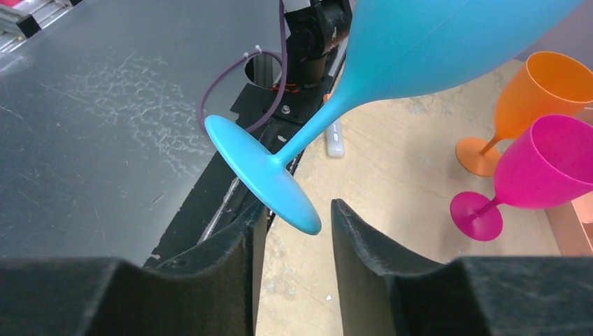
Operator question: is the stem at (497, 139) on the right of the gripper? (yes/no)
yes
Operator question: is the orange cup on the right of the gripper? (yes/no)
yes
how far do the fingers have to go forward to get to the orange cup
Give it in cm.
25.2 centimetres or so.
What distance along the pointing axis separates the jaws from the stem at (497, 139)? Give it in cm.
Around 22.3 centimetres to go.
